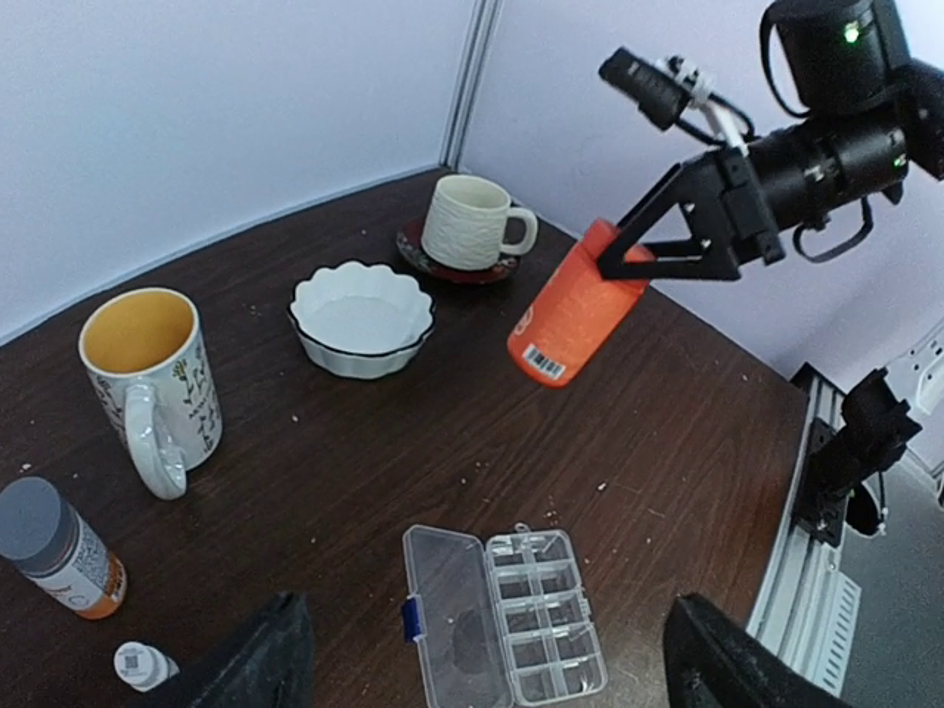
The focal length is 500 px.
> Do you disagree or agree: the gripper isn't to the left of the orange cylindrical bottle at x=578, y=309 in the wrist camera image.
disagree
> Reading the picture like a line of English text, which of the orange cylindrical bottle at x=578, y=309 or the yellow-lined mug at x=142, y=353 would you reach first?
the yellow-lined mug
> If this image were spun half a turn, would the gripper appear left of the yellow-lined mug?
yes
